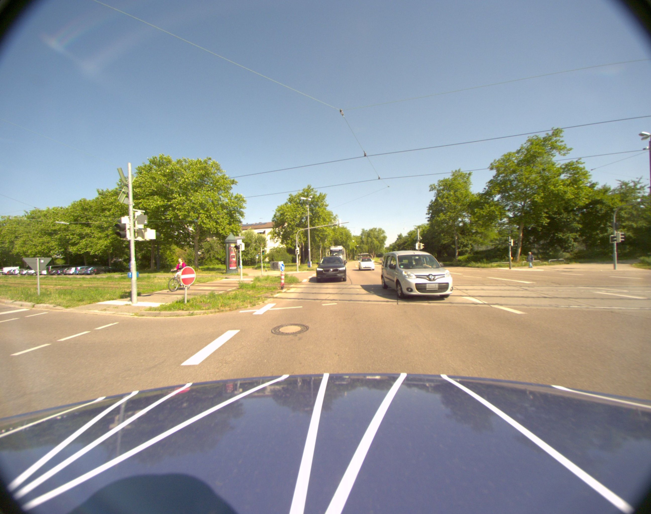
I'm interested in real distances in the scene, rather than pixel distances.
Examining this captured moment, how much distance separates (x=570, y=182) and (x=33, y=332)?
40.0 m

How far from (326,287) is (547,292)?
9.43 m

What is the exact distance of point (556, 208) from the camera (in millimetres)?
24083

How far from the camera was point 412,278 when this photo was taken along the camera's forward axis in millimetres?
8489

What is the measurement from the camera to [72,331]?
570 cm

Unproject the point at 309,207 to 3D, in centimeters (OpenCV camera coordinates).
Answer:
(-287, -864, 3806)

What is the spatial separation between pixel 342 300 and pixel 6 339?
8710 millimetres

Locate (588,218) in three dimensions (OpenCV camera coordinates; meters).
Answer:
(34.24, -5.29, 29.90)

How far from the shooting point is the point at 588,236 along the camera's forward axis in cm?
2993

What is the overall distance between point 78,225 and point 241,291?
5618 centimetres

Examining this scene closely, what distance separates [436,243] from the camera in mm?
43838

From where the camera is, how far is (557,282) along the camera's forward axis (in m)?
11.5

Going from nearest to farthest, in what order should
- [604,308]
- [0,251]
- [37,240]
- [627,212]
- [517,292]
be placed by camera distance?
[604,308], [517,292], [627,212], [37,240], [0,251]

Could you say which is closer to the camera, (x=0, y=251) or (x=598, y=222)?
(x=598, y=222)

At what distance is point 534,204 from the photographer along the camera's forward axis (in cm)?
2822

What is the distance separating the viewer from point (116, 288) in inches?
634

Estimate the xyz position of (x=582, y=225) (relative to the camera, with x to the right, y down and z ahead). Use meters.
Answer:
(31.72, -4.17, 28.32)

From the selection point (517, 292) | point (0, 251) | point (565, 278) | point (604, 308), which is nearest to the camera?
point (604, 308)

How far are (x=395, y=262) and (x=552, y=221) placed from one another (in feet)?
107

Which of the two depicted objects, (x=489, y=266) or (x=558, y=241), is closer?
(x=489, y=266)

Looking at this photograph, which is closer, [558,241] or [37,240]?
[558,241]

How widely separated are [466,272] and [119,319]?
2187cm

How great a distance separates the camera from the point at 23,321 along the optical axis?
6.92 m
